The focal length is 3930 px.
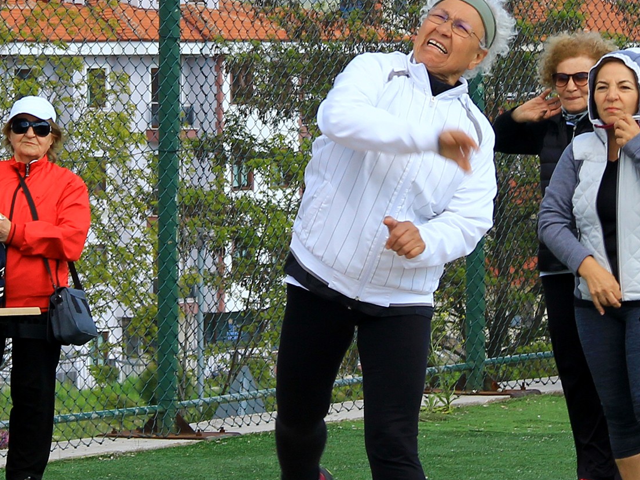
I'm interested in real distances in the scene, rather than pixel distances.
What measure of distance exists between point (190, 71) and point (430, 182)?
1202 cm

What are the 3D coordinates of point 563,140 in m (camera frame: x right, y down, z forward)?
(0.98, -0.40, 15.77)

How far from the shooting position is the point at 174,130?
21.6m

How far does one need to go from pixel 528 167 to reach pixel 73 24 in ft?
19.5

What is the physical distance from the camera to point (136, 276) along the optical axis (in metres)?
21.6

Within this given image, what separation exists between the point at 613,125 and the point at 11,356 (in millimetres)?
5449

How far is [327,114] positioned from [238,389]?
1256 cm

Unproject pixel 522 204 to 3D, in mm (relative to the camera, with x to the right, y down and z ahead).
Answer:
(1349, -236, 26185)

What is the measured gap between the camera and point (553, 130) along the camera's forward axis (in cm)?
1580

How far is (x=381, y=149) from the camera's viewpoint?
9730mm

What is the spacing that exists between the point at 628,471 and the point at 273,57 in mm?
9062

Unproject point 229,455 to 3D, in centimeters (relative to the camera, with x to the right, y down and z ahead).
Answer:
(-46, 110, 2005)

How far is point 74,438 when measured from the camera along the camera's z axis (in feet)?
69.6

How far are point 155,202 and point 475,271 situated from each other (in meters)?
4.09

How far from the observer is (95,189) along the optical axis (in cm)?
2131

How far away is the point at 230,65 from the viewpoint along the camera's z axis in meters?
22.5

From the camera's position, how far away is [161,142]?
21567mm

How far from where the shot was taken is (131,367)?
21662 millimetres
